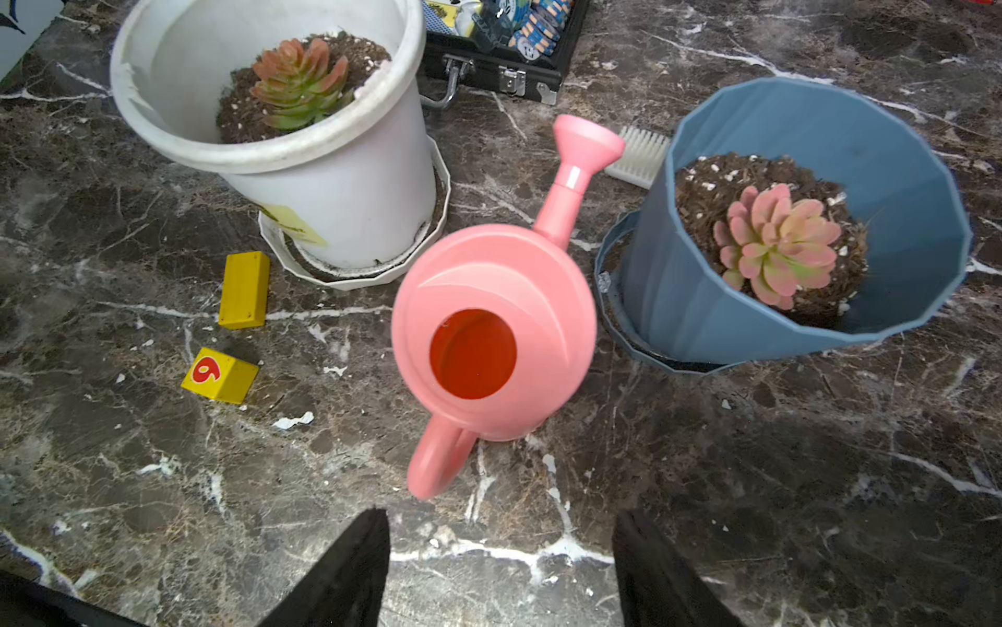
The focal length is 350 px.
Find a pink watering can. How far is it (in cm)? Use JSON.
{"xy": [493, 304], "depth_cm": 15.2}
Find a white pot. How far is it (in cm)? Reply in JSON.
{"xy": [352, 207], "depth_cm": 22.3}
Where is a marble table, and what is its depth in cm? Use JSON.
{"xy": [813, 488], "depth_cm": 24.3}
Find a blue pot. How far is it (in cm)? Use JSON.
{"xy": [678, 293], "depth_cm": 18.3}
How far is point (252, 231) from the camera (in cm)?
31.7
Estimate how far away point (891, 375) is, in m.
0.264
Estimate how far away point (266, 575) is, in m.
0.237
